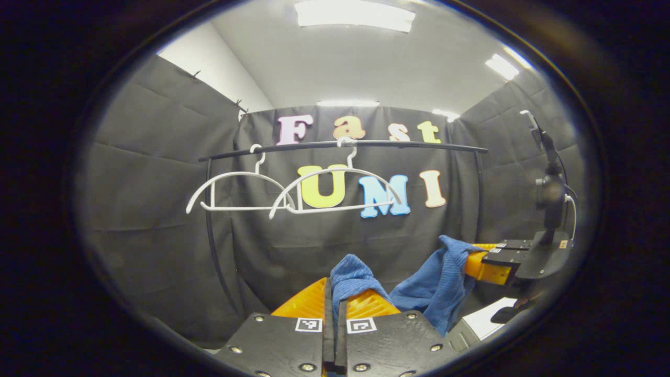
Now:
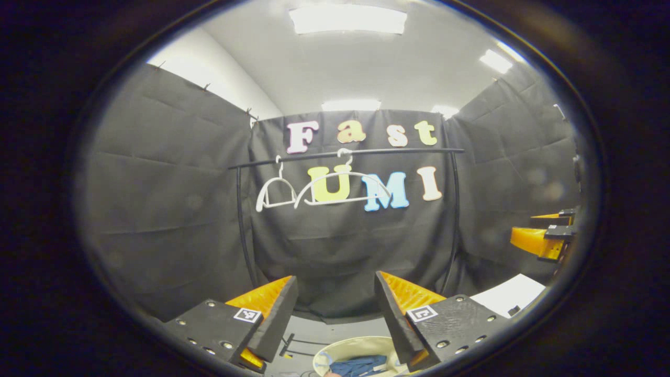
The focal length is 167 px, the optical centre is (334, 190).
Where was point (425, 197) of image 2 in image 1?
[428, 203]
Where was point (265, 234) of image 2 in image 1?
[247, 240]
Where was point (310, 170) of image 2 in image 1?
[300, 169]
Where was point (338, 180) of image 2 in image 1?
[332, 180]
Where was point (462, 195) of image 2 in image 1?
[467, 202]
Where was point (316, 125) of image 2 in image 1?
[310, 120]
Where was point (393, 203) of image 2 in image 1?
[393, 209]
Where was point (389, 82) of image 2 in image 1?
[390, 82]
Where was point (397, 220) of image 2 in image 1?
[396, 228]
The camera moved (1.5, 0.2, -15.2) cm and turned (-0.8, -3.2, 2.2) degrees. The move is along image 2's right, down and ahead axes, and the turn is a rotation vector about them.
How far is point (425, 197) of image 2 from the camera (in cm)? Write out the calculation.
Match in image 1: (428, 203)
Lens distortion: too large to triangulate
Depth by eye ≈ 109.4 cm
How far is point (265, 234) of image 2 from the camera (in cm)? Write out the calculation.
Match in image 1: (247, 240)
Lens distortion: too large to triangulate
Depth by eye ≈ 106.8 cm
